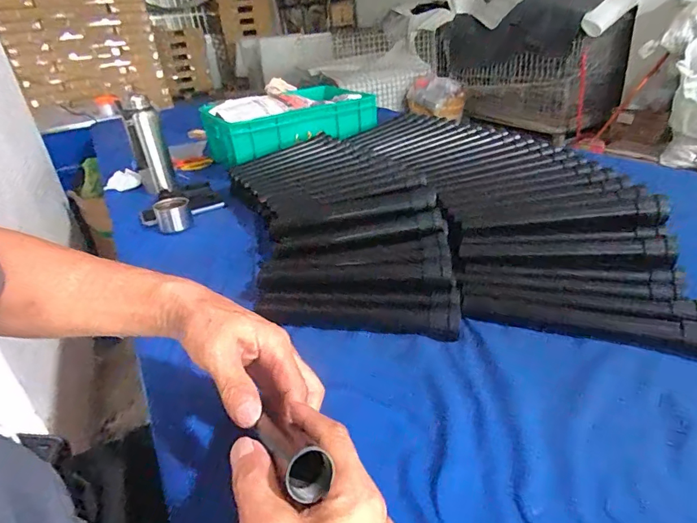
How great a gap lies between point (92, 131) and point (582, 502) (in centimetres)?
215.3

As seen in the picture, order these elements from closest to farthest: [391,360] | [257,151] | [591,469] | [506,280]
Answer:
[591,469] → [391,360] → [506,280] → [257,151]

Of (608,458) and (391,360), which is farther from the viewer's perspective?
(391,360)

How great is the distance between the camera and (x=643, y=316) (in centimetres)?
44.6

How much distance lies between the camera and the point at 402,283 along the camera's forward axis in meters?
0.526

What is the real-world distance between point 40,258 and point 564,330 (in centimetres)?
51.2

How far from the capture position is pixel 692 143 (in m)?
2.111

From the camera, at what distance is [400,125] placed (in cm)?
102.4

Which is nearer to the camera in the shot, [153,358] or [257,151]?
[153,358]

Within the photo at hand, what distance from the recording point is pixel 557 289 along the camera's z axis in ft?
1.655

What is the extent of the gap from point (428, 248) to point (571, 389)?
22.7 centimetres

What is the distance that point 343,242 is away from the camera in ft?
2.005

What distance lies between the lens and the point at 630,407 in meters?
0.382

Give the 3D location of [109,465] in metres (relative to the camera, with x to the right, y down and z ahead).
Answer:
(-0.254, 0.215, 0.481)

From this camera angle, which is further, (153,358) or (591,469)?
(153,358)

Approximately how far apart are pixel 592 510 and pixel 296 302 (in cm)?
35.4

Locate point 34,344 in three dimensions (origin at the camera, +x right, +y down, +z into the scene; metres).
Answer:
(-0.754, 0.195, 1.071)

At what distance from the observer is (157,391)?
50.2 centimetres

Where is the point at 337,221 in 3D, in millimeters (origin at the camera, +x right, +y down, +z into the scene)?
(-16, -61, 643)

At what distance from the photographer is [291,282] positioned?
22.42 inches

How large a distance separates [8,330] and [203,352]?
19.5 centimetres

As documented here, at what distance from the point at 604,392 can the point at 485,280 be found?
0.593 feet

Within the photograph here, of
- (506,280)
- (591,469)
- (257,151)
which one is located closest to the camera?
(591,469)
